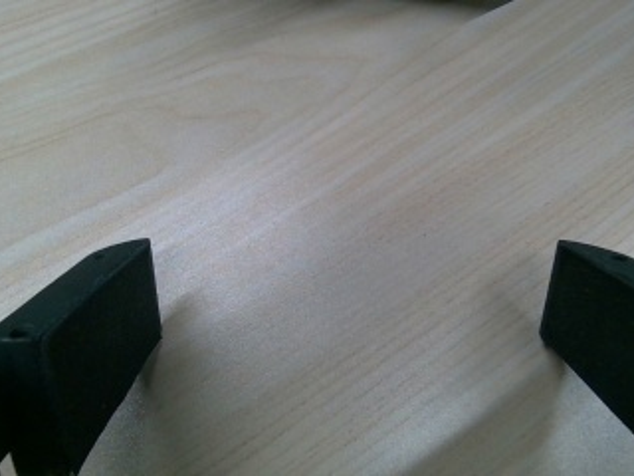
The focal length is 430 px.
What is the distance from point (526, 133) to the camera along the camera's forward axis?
6.73 inches

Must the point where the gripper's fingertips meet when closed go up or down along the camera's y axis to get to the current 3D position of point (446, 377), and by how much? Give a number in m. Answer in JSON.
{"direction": "down", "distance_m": 0.033}

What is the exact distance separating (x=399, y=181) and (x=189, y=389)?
0.100 meters

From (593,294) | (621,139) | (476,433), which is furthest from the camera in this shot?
(621,139)

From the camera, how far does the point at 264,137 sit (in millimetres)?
169

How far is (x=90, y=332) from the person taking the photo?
0.242 ft

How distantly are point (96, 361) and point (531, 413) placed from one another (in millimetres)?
114

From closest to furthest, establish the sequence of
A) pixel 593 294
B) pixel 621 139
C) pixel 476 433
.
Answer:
pixel 593 294, pixel 476 433, pixel 621 139

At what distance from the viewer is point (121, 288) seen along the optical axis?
8.4cm

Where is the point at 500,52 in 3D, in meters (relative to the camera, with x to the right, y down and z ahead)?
(0.083, -0.084, 0.194)

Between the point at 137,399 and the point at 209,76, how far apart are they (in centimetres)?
13.6

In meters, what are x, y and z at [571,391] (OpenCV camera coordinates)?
(0.065, 0.040, 0.111)

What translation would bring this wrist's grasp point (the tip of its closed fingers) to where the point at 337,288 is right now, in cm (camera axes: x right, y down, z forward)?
(-0.1, 0.9, 2.5)

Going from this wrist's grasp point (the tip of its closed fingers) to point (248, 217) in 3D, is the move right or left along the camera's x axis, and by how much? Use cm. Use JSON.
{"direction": "left", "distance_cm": 3.2}

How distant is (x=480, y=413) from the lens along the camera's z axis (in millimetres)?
121

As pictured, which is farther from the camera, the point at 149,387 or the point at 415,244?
the point at 415,244

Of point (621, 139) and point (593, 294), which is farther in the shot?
point (621, 139)

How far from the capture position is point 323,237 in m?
0.148

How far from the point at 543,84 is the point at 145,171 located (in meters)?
0.168

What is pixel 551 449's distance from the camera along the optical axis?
0.385 feet

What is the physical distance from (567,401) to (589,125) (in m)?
0.115

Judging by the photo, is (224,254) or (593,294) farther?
(224,254)

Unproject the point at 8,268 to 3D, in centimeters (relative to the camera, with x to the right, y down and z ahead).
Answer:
(-10.3, 1.0, 14.1)

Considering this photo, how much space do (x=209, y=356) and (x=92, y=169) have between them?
0.087 metres

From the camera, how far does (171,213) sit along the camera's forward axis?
0.498ft

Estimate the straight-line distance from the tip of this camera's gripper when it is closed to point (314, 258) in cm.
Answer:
3.2

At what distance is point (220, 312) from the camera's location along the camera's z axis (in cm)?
13.5
